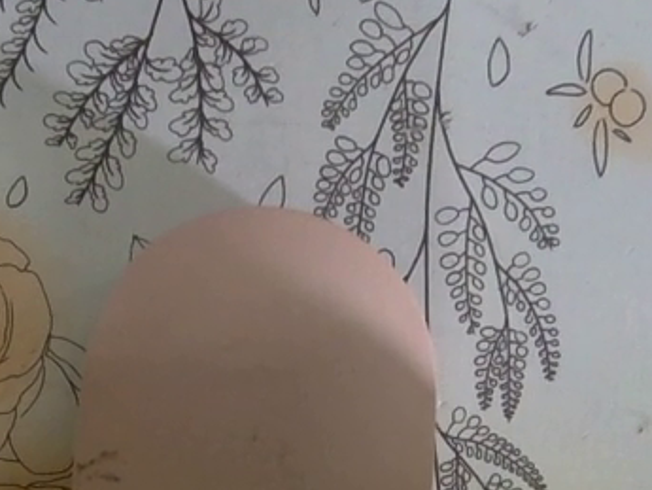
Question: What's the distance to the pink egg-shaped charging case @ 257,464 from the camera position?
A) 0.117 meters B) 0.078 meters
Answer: B

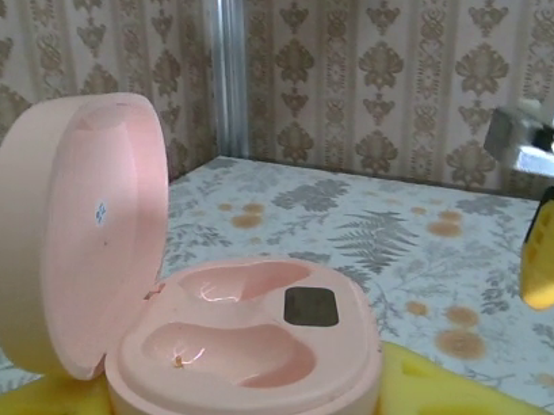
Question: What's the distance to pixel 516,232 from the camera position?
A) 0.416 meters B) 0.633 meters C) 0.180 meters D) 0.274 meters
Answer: B

